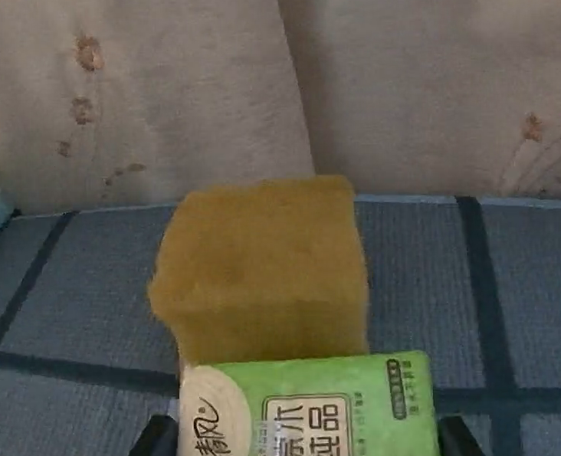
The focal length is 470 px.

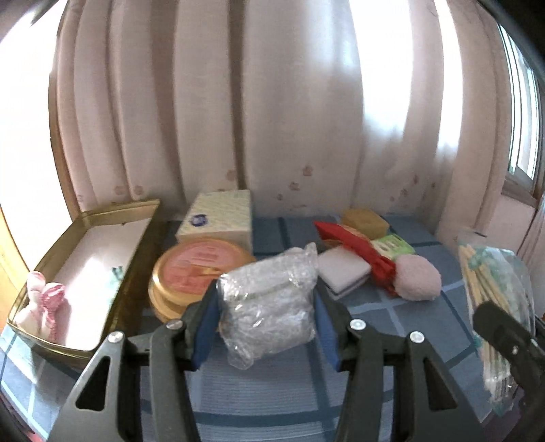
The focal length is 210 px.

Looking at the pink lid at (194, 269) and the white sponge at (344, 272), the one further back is the white sponge.
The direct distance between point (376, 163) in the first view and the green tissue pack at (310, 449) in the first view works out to 13.3 cm.
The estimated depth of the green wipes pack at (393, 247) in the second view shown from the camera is 25.7 cm.
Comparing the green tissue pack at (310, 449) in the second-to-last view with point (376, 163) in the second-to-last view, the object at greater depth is point (376, 163) in the second-to-last view.
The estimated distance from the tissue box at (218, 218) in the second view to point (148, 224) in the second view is 10.0 cm.
